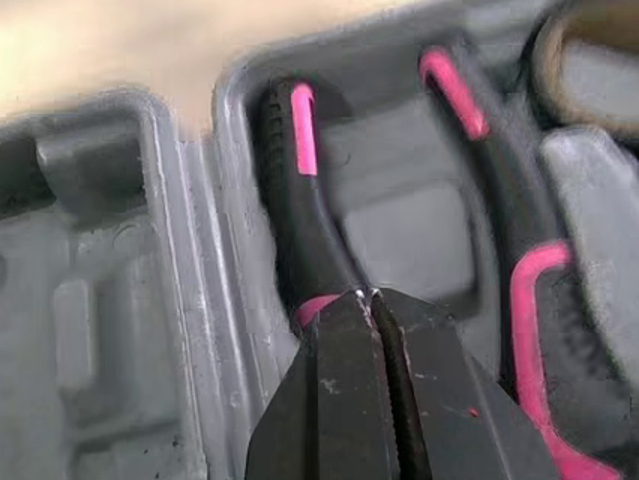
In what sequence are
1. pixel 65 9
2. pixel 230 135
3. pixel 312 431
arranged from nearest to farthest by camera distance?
1. pixel 312 431
2. pixel 230 135
3. pixel 65 9

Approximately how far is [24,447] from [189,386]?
44 mm

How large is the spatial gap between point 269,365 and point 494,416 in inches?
2.03

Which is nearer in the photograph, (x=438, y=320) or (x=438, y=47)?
(x=438, y=320)

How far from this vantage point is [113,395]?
0.116m

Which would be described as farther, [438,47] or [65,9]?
[65,9]

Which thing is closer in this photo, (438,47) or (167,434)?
(167,434)

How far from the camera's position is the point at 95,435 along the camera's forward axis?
114 mm

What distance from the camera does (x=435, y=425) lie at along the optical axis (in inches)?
2.45

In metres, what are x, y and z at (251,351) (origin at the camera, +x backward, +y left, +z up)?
(-0.109, 0.013, -0.021)

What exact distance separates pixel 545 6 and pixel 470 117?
37 mm

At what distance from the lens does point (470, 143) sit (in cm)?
12.3

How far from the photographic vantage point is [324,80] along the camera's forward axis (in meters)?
0.140

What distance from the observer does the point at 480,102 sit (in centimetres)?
12.4

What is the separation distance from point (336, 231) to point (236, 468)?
0.161 ft

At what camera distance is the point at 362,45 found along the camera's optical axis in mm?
137

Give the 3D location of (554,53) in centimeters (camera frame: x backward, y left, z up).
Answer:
(-13.1, -5.2, 4.1)

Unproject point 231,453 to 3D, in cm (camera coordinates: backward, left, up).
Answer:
(-9.8, 1.5, -3.6)

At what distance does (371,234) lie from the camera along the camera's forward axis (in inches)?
4.85

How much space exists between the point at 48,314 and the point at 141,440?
4.1 centimetres

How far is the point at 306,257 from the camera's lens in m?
0.112

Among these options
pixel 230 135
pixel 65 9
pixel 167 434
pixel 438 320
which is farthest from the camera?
pixel 65 9
